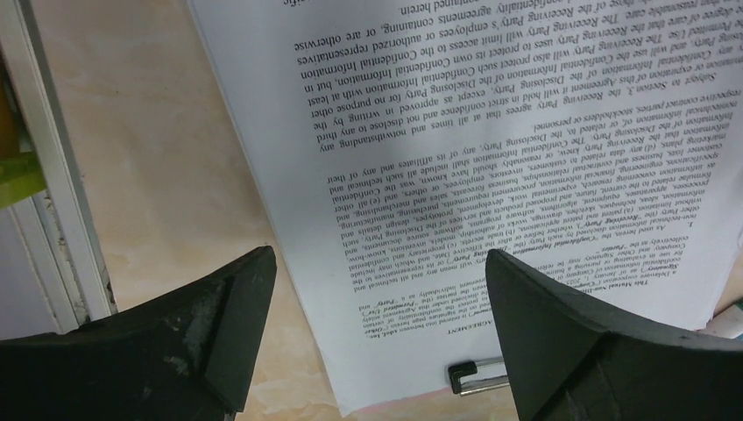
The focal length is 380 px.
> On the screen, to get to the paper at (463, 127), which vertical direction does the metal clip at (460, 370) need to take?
Up.
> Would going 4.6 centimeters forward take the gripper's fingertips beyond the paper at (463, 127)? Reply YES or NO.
YES.
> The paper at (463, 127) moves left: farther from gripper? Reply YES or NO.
NO.
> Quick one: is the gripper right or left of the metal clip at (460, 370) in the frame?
Left.
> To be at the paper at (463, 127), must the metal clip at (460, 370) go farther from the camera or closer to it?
Closer.
